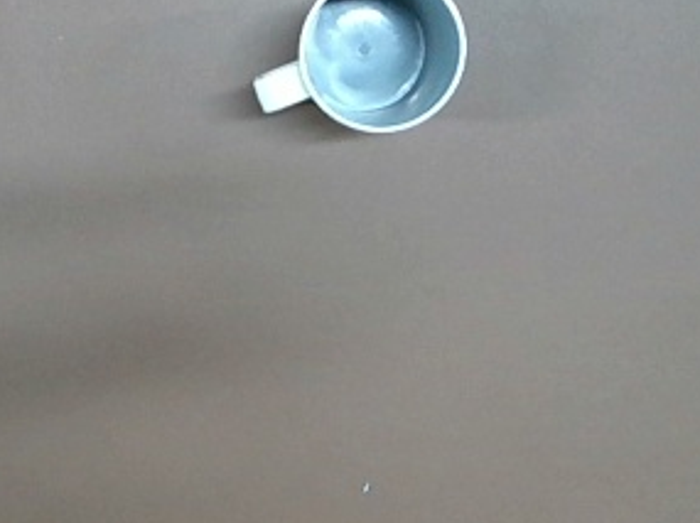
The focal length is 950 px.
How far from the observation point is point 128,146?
567mm

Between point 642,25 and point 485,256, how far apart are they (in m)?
0.166

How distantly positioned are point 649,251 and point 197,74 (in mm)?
299

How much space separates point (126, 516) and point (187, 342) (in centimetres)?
12.8

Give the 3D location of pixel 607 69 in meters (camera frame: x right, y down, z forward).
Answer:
(0.153, -0.115, 0.578)

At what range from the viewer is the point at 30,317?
58.7 cm

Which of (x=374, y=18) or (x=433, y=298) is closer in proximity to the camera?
(x=374, y=18)

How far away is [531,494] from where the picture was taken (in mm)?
639

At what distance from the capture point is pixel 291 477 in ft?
2.047

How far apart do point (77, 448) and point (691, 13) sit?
46.5 centimetres

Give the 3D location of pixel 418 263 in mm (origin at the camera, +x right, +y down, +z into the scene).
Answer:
(41, 1, 597)

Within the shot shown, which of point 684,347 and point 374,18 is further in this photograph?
point 684,347

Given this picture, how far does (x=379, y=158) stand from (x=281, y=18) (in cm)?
10.3

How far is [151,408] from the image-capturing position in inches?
23.87

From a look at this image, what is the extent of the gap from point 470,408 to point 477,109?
19.1cm

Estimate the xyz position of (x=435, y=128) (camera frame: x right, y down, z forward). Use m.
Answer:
(0.051, -0.080, 0.579)

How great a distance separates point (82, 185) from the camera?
57.0 centimetres

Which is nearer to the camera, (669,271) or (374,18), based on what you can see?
(374,18)

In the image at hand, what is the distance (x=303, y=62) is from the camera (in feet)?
1.732

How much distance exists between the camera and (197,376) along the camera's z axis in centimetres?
60.4

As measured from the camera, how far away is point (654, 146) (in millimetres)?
591
